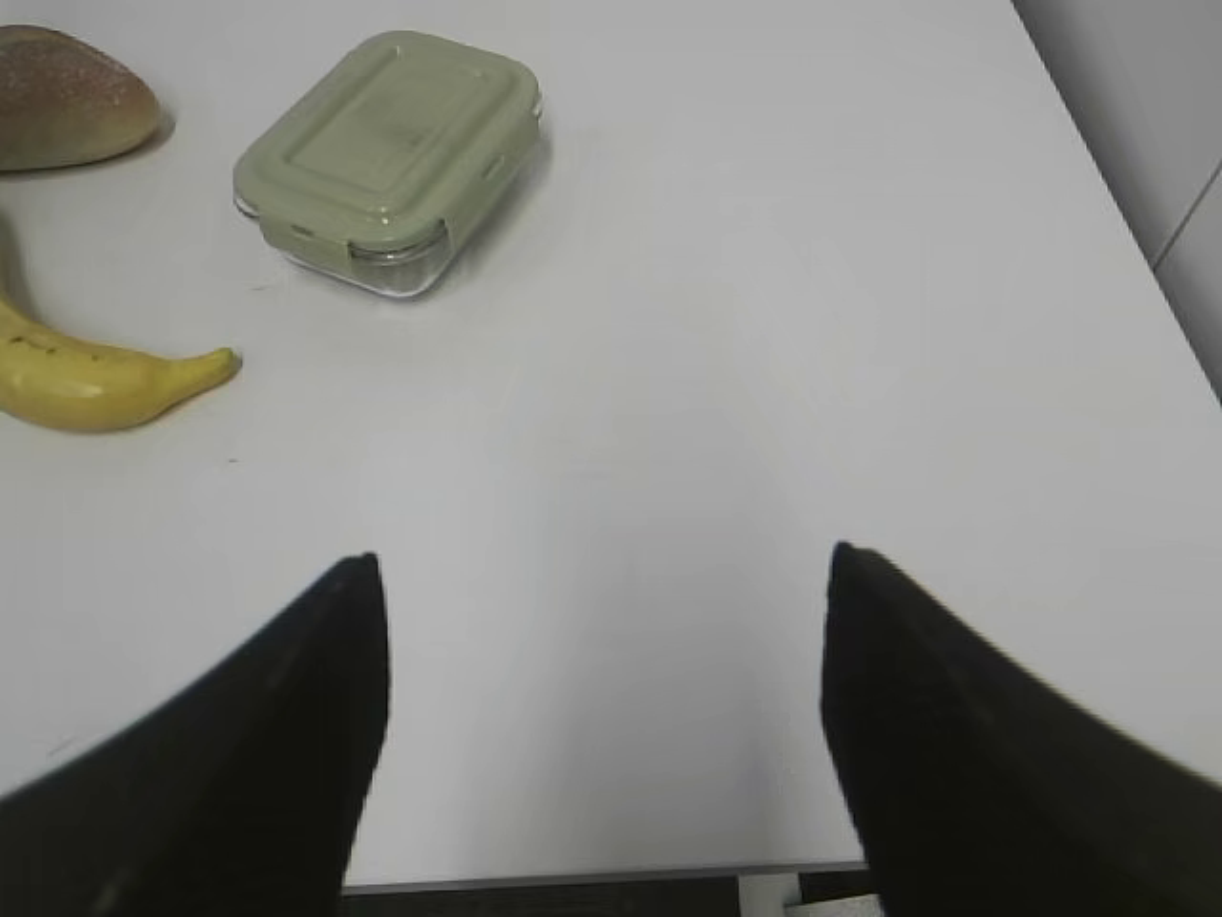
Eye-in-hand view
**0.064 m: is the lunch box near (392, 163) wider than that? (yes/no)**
Yes.

